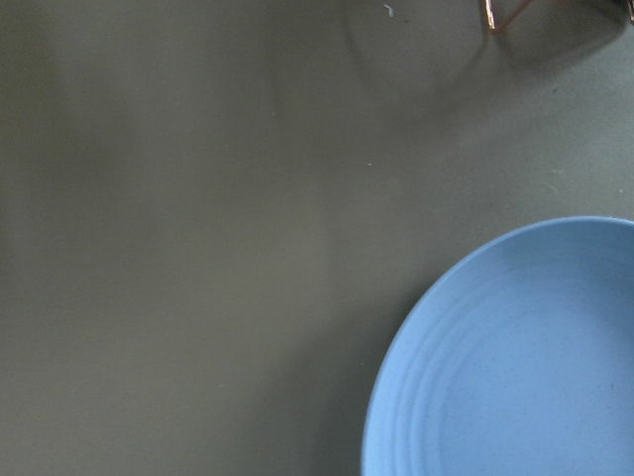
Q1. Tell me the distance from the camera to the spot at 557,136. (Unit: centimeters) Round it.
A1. roughly 26cm

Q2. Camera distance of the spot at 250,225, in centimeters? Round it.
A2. roughly 24cm

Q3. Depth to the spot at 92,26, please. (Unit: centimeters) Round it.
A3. roughly 24cm

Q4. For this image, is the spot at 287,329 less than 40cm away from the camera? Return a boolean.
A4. true

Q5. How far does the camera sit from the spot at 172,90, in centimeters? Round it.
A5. roughly 24cm

